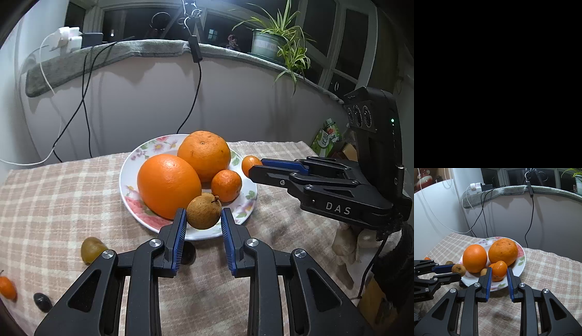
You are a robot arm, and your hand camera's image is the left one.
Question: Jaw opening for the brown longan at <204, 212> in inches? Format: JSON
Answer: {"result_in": 1.0}

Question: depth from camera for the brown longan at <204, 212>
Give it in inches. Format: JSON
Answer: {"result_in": 4.4}

